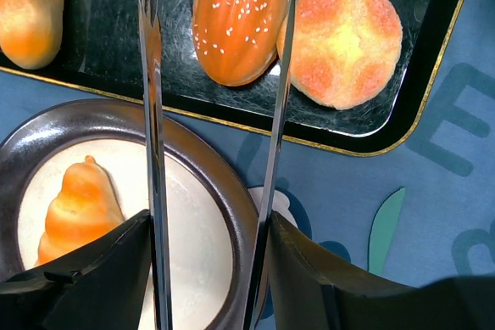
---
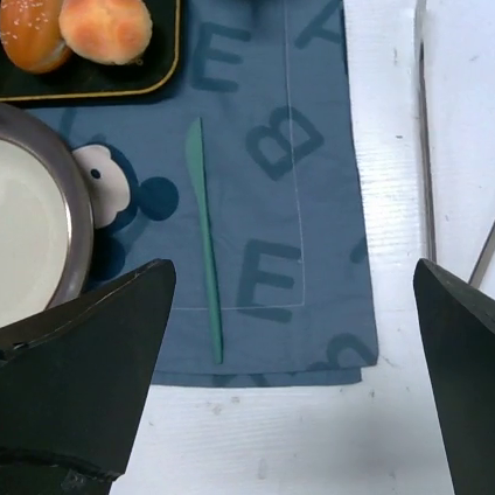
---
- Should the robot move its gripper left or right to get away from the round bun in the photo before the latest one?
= left
